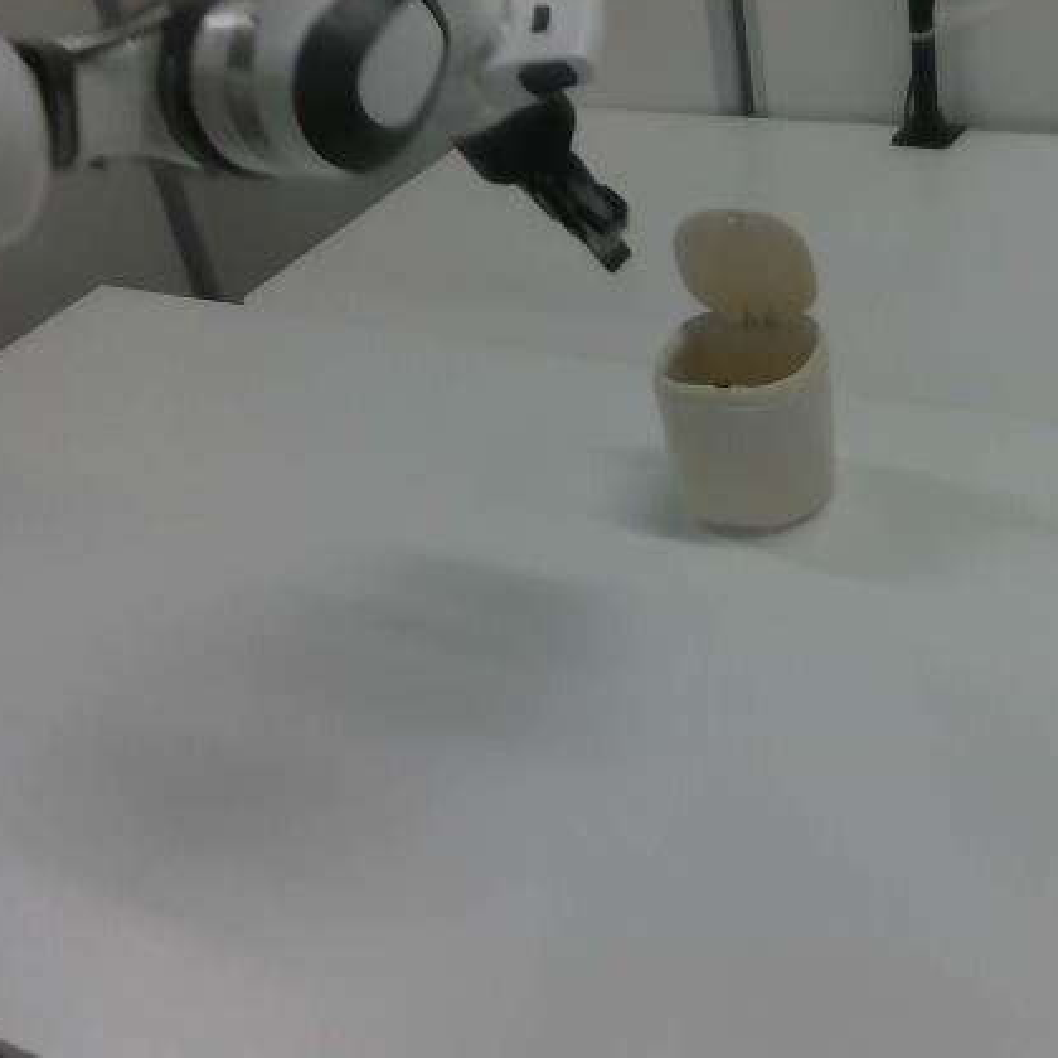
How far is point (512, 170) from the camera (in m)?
0.932
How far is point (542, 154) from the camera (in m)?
0.930
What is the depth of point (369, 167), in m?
0.803
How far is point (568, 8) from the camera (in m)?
0.874
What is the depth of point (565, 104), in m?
0.938
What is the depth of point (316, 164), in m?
0.790
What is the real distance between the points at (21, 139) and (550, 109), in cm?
36.7
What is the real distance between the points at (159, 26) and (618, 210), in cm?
28.7
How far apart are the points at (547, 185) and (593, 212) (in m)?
0.034
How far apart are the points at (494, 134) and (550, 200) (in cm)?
7.8
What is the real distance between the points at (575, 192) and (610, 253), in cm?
8.7
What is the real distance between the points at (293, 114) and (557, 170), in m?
0.213
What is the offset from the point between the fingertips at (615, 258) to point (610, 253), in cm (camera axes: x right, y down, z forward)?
-0.2, 0.0, -2.6
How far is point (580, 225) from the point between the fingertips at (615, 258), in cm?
6.2
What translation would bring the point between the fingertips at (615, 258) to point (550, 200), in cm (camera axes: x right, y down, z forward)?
-3.7, -2.6, -8.7
